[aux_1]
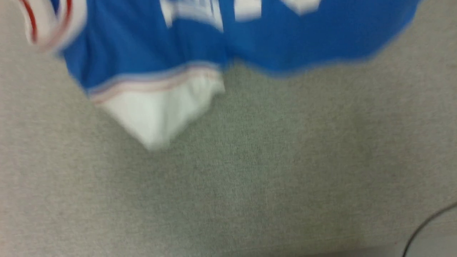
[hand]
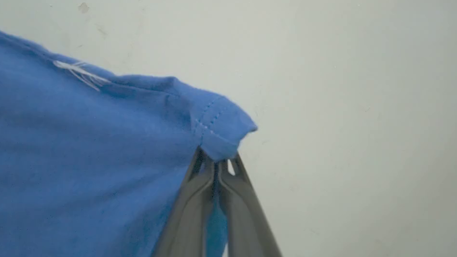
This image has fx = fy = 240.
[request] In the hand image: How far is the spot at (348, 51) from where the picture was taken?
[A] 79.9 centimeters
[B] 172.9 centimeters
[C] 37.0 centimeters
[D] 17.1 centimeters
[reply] C
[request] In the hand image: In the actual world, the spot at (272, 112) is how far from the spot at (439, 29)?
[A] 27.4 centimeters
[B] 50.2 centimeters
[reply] A
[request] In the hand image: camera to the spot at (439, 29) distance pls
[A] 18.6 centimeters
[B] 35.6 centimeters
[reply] B
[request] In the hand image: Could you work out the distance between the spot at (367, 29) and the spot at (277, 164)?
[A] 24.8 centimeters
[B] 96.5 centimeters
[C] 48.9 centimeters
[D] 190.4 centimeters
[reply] A
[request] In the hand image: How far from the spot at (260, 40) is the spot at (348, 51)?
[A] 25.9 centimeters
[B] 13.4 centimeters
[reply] B
